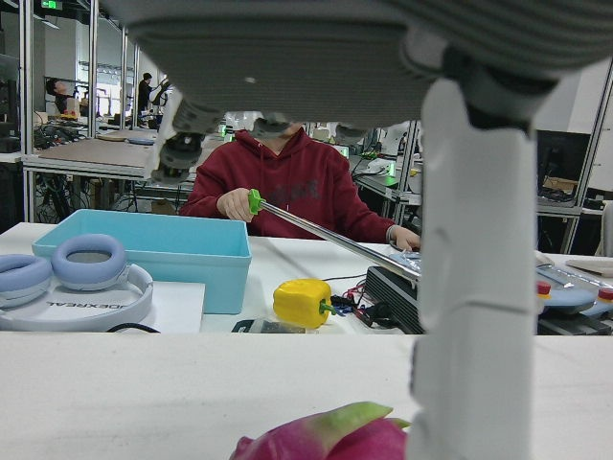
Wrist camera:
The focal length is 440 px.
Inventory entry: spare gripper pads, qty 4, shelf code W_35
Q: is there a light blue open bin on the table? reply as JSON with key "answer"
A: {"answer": "yes"}
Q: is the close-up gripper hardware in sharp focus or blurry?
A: Blurry
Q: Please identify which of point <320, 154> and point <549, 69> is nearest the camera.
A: Point <549, 69>.
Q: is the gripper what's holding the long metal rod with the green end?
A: No, the rod is in the hand of the person in the dark red hoodie.
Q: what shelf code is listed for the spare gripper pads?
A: The shelf code for the spare gripper pads is W_35.
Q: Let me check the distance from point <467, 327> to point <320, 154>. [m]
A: 1.559 meters.
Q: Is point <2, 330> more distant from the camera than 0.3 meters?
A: Yes.
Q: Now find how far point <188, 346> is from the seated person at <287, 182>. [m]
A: 1.130 meters.
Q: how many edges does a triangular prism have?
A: 9 edges
